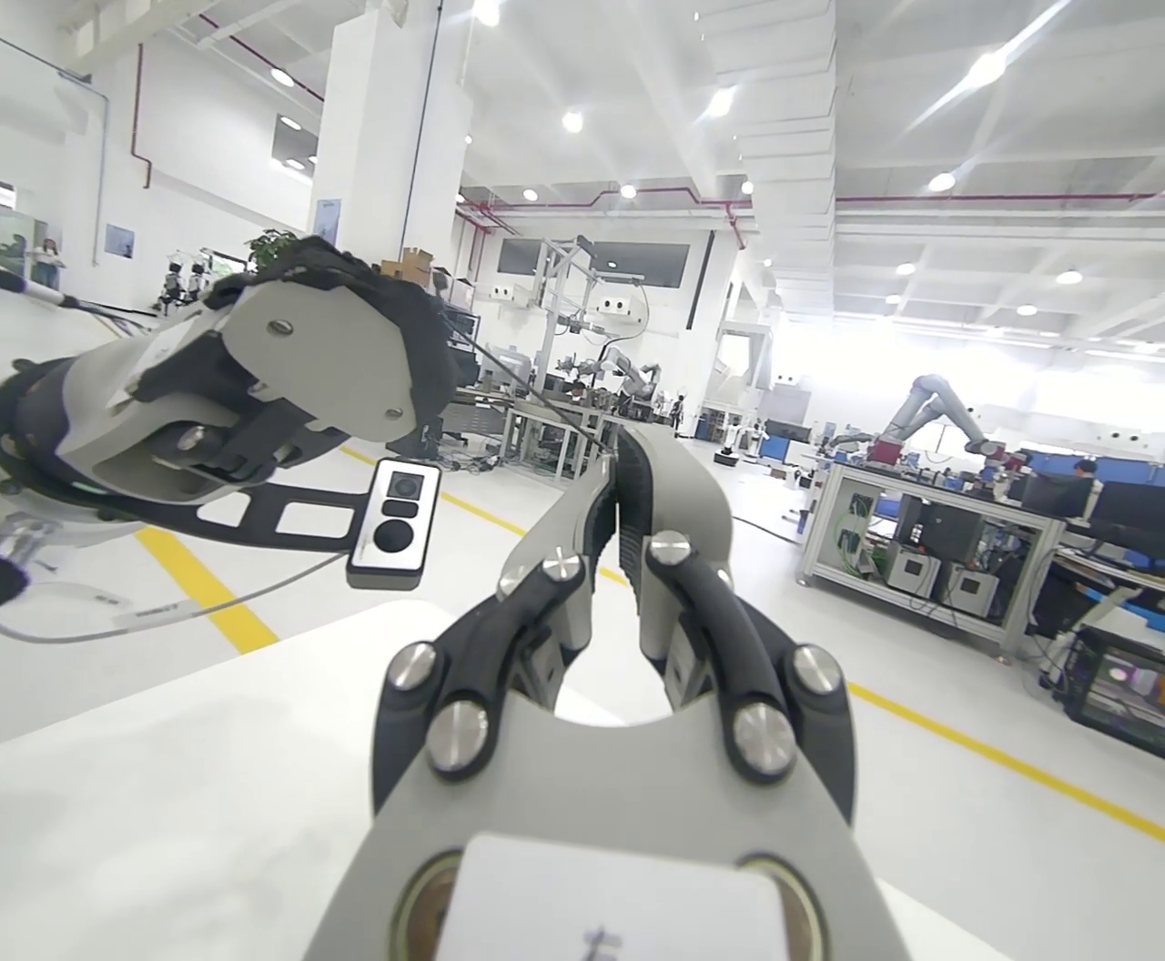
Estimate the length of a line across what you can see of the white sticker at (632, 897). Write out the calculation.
Real size ≈ 3.5 cm
Edges: (452, 897), (779, 897)
Apparent size = 779 - 452 = 327 px
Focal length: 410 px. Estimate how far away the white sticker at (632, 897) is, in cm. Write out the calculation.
Depth = focal length * real size / apparent size = 410 * 3.5 / 327 = 4.4 cm
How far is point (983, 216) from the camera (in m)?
4.550
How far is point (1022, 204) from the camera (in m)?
4.251
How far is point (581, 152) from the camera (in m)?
5.313
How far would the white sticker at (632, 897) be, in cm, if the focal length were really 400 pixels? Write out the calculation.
Depth = focal length * real size / apparent size = 400 * 3.5 / 327 = 4.3 cm
